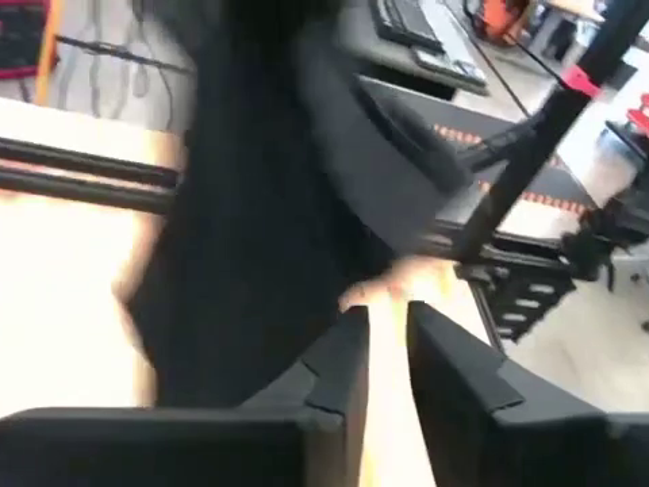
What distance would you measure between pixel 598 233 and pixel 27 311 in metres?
0.79

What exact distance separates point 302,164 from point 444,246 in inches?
23.25

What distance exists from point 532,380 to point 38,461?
61 mm

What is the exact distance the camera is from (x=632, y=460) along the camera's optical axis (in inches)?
1.31

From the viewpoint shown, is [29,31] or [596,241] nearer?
[596,241]

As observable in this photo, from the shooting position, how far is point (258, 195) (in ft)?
0.43

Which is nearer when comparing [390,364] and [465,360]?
[465,360]

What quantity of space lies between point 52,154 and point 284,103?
1.882 feet

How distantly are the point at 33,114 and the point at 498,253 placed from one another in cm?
72.8

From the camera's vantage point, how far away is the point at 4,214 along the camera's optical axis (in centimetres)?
52.4

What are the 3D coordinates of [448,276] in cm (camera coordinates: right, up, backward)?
(19.3, -5.2, -67.2)

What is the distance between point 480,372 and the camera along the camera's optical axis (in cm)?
6.7

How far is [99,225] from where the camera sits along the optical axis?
0.55 meters

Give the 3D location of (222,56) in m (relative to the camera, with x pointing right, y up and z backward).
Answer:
(-0.030, 0.056, -0.134)

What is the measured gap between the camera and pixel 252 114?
131 millimetres

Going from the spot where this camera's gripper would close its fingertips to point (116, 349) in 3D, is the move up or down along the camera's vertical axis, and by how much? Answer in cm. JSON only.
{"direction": "down", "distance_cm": 9.1}

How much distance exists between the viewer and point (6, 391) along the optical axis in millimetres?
411

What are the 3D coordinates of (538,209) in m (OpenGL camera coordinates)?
(1.142, 0.184, -2.259)

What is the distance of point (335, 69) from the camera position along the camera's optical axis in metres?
0.13

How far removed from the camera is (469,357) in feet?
0.24

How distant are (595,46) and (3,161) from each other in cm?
71.7

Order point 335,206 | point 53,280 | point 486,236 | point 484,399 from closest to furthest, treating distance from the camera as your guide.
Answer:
point 484,399 < point 335,206 < point 53,280 < point 486,236

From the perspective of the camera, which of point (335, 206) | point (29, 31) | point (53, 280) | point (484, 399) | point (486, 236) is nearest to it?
point (484, 399)

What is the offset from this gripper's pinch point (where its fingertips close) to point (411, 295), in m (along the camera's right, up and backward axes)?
(0.108, -0.054, -0.513)

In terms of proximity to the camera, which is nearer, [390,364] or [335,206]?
[335,206]

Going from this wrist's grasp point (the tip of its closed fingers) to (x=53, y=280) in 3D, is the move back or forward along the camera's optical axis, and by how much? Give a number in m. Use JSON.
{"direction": "forward", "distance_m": 0.382}

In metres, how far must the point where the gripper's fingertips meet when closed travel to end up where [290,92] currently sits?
0.07
